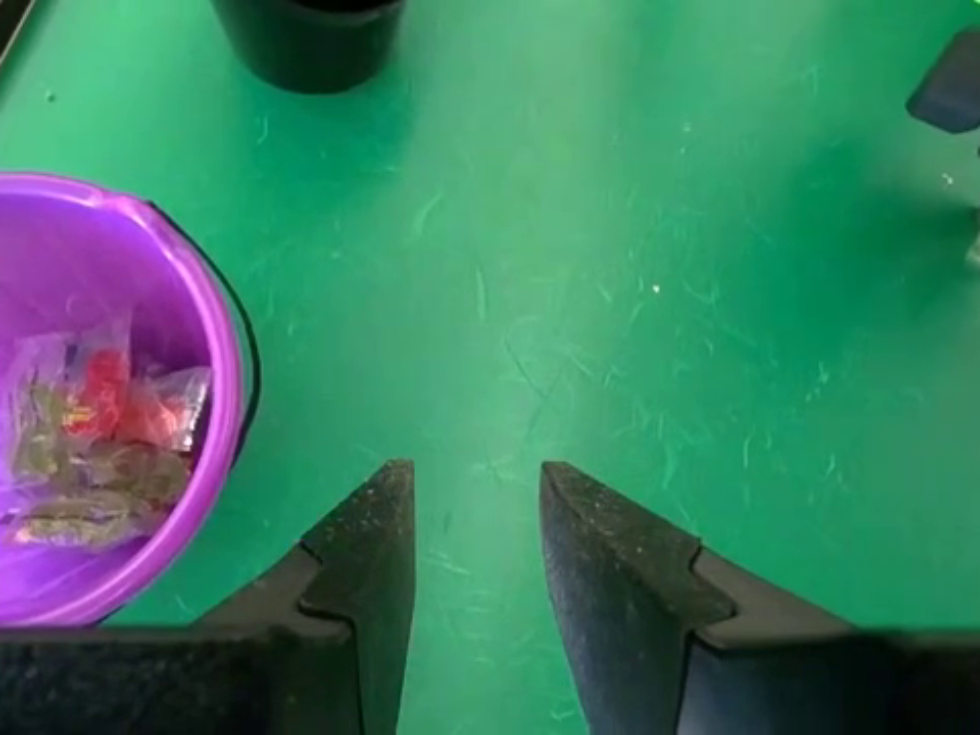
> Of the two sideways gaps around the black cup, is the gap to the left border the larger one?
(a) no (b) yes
(a)
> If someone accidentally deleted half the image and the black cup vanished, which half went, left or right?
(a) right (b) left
(b)
